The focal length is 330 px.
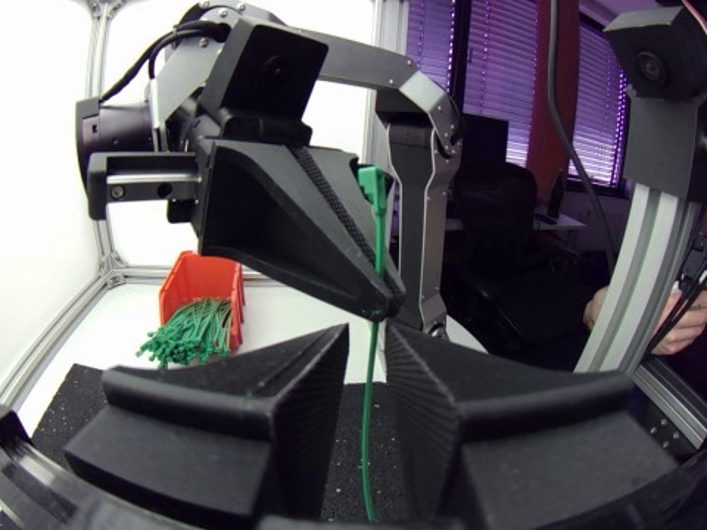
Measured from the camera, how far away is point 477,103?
2.35 m

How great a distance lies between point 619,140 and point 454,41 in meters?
2.25

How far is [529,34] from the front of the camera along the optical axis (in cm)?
208.9

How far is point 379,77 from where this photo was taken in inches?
11.40

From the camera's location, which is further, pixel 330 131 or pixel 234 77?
pixel 330 131

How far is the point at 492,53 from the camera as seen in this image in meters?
2.16

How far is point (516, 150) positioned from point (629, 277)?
9.532 feet

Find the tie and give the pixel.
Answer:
[368, 399]

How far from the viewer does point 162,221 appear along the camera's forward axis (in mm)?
751

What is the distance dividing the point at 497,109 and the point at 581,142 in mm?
1065

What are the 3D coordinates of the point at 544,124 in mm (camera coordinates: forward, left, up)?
(1944, -1359, 983)

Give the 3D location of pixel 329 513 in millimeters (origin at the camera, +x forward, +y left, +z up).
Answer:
(312, 31, -292)

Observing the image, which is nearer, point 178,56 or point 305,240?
point 305,240

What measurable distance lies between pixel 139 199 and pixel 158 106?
0.08 meters

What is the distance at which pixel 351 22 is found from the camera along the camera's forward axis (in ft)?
2.02

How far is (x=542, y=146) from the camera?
199.3 centimetres

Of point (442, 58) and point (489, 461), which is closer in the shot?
point (489, 461)

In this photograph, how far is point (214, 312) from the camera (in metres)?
0.58
